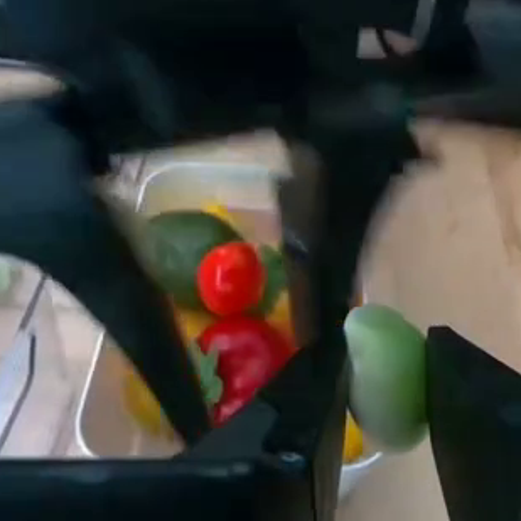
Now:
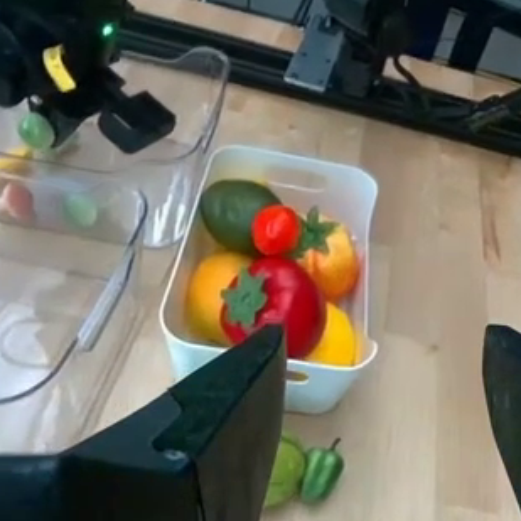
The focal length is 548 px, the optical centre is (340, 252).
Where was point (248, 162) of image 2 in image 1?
[195, 183]
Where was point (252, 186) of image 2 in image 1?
[197, 217]
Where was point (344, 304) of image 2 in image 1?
hidden
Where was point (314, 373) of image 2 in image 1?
hidden
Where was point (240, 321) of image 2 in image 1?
hidden
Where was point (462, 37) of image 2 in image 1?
[442, 1]
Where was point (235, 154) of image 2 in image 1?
[177, 174]
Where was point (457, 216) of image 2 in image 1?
[468, 212]
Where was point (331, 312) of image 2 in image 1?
hidden
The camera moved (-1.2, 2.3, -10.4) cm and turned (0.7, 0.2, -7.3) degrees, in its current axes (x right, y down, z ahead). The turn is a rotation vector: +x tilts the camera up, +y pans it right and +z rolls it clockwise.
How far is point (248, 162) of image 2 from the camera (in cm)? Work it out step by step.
Match in image 1: (195, 183)
Lens distortion: small
Without the rotation = (195, 183) rotated by (-0.7, -0.2, 7.3) degrees = (203, 172)
Disparity in x = 203 - 248 = -45 px
Pixels from centre = 203 - 340 = -137 px
Depth = (focal length * move right - pixels from centre * move ahead) / disparity = (548 * (-1.2) - (-137) * (-10.4)) / (-45) = (-657.6 - 1424.8) / (-45) = -2082.4 / (-45) = 46.3 cm
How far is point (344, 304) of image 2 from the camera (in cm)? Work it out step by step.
Match in image 1: hidden, so can't triangulate
Estimated depth ~ 44.0 cm
